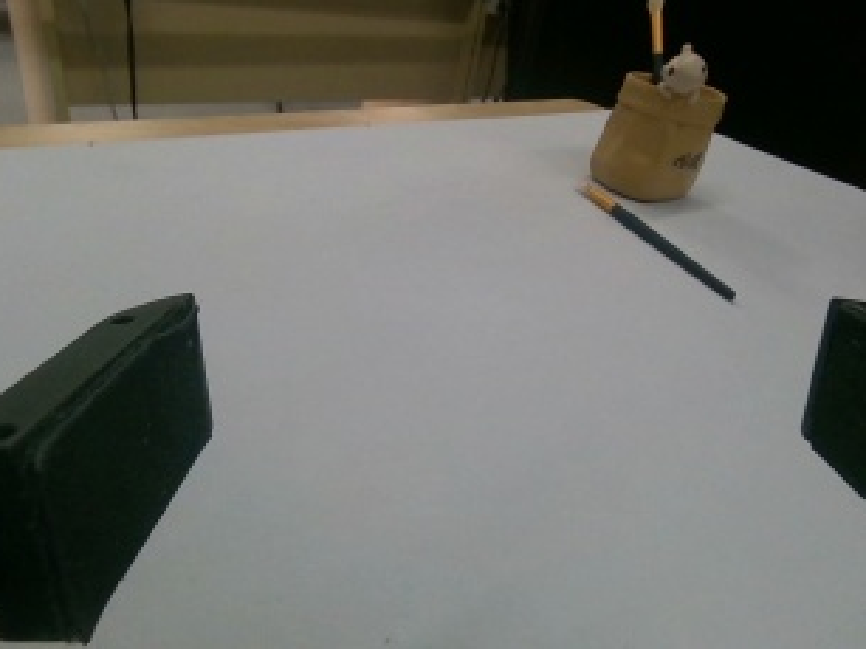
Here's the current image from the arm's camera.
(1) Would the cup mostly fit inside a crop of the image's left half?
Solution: No.
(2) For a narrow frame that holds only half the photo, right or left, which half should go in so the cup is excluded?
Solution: Left.
